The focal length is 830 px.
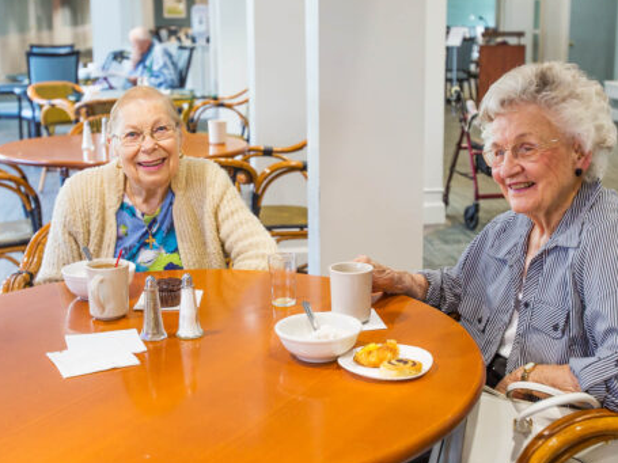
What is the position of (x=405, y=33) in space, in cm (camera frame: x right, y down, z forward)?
(33, -68, 284)

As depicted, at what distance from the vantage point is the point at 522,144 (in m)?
1.71

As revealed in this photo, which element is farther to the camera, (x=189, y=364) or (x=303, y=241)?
(x=303, y=241)

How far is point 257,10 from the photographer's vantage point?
15.2ft

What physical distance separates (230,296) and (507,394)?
2.08 ft

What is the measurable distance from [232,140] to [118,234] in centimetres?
201

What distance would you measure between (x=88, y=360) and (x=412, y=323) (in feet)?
2.02

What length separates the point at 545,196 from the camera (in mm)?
1704

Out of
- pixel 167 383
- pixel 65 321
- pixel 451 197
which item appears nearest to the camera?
pixel 167 383

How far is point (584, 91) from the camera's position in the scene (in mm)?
1679

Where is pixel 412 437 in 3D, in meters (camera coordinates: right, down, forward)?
(0.15, 0.29, 1.17)

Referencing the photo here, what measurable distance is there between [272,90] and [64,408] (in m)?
3.64

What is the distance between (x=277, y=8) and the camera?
4660 mm

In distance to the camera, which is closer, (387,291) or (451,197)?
(387,291)

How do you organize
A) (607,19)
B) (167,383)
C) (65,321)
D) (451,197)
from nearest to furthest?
(167,383) → (65,321) → (451,197) → (607,19)

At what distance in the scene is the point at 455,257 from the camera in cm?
493

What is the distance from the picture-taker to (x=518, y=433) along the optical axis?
4.52 feet

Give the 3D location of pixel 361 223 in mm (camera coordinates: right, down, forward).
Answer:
(188, -29, 2957)

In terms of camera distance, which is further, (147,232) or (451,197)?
(451,197)

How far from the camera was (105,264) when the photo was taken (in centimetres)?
179

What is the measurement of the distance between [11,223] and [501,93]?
8.71 ft

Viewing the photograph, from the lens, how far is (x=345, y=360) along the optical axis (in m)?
1.44

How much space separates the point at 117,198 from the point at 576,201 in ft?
3.86
